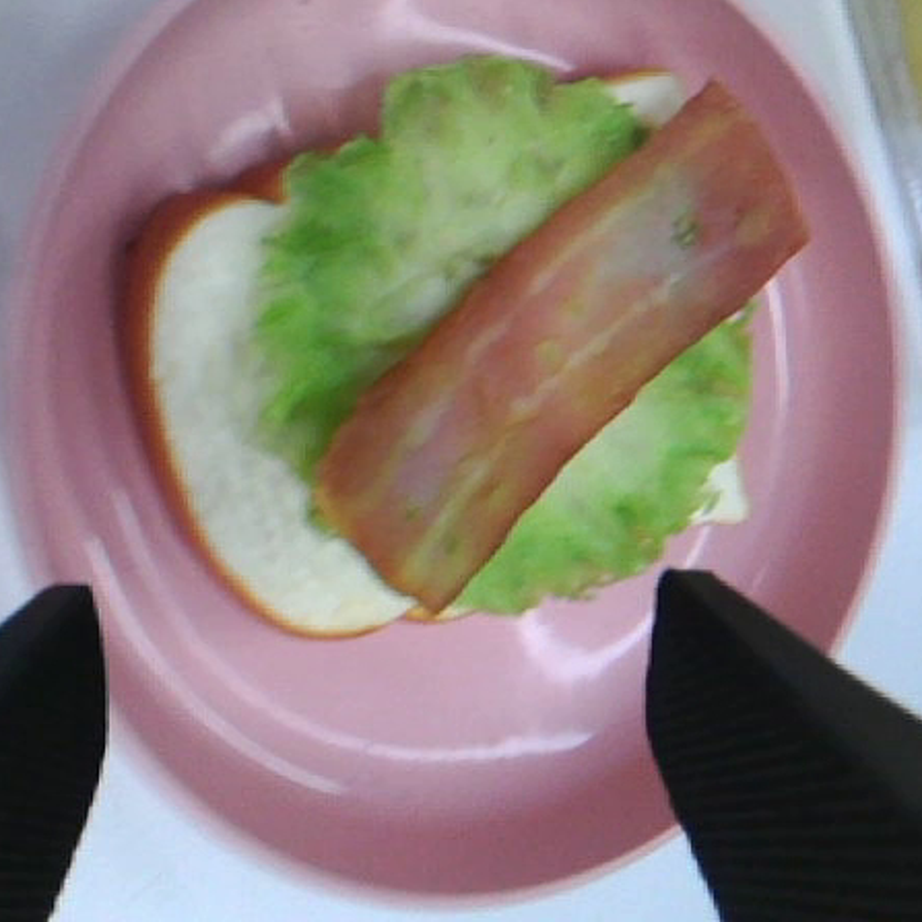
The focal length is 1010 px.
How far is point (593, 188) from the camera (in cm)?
20.9
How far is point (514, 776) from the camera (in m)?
0.241
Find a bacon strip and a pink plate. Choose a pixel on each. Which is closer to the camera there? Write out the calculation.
Bacon strip: pixel (452, 442), depth ≈ 20.2 cm
Pink plate: pixel (452, 758), depth ≈ 23.7 cm
Depths: 20.2 < 23.7
Answer: bacon strip
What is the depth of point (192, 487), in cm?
18.9
